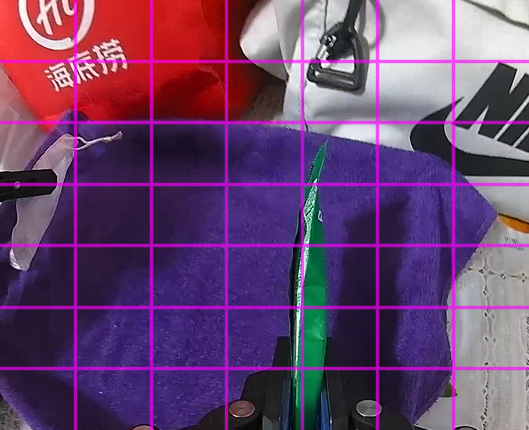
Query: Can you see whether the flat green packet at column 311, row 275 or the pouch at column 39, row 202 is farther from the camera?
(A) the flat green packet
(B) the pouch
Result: B
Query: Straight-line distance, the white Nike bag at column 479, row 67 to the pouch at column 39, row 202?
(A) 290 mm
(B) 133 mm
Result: A
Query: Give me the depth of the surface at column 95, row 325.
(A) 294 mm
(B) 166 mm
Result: B
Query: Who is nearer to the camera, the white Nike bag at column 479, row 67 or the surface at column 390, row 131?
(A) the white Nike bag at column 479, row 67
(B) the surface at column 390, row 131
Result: A
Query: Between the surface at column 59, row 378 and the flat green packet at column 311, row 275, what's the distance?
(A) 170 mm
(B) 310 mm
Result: A
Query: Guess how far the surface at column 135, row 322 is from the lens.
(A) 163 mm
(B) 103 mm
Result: A
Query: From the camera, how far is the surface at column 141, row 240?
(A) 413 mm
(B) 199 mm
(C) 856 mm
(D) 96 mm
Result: B
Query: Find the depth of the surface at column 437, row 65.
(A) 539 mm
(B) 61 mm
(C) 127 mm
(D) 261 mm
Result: C
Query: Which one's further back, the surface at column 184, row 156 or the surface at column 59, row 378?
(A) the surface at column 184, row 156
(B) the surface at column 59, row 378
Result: A
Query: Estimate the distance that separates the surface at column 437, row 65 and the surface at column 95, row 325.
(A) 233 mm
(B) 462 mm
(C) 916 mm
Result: A
